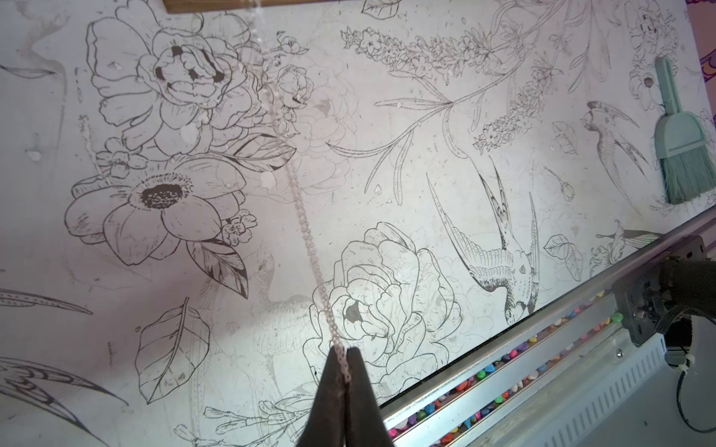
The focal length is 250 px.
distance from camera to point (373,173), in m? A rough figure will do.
About 0.21 metres.
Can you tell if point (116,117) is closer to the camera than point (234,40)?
Yes.
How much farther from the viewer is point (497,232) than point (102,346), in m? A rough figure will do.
About 0.10 metres.
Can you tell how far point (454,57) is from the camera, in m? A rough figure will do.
About 0.25 metres.
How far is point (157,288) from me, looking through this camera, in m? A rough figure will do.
About 0.16 metres.
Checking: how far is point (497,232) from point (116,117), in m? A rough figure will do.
About 0.32 metres.
